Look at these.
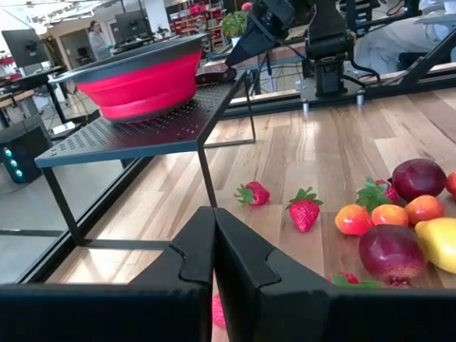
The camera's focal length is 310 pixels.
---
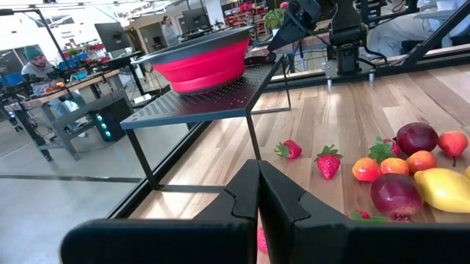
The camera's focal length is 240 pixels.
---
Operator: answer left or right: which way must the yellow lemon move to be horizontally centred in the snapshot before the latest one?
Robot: Left.
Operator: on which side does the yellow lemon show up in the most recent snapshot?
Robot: Right.
